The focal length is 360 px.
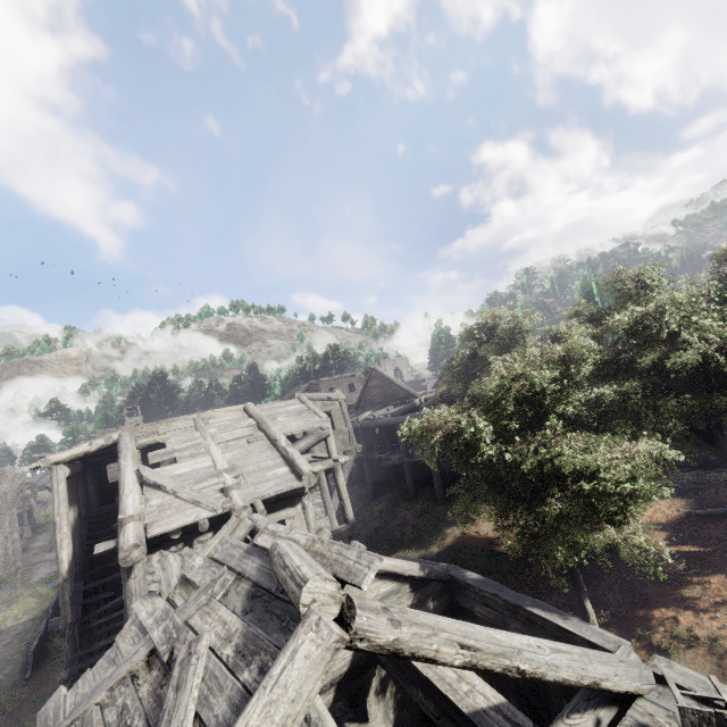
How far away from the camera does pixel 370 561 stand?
3.93m

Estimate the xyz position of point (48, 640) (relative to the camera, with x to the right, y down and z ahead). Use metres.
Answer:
(-17.82, 15.63, 20.55)

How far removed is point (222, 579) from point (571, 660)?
15.7 ft

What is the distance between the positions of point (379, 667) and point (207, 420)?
10377 mm

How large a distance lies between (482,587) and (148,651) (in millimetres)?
6594

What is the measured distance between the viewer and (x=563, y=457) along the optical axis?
7637 mm

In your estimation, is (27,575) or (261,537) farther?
(27,575)

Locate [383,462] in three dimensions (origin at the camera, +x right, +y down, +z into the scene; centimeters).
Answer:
(131, 654, 2391)

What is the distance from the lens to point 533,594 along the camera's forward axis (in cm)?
1202

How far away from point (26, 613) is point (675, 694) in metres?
35.9

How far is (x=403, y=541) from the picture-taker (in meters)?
18.2

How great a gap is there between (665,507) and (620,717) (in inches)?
388

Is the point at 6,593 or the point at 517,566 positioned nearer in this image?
the point at 517,566

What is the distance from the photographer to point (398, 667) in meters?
6.86

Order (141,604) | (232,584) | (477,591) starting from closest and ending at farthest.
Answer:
(232,584)
(141,604)
(477,591)

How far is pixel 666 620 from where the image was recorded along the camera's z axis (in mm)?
8953

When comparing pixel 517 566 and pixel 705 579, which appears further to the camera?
pixel 517 566

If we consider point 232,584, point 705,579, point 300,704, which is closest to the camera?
point 300,704

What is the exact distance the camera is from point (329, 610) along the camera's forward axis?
353 cm

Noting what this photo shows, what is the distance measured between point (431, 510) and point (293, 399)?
30.7 ft

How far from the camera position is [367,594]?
832 centimetres

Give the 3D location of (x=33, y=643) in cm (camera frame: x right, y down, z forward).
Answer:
(-1784, 1514, 1966)

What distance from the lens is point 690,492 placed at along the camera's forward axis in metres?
13.6
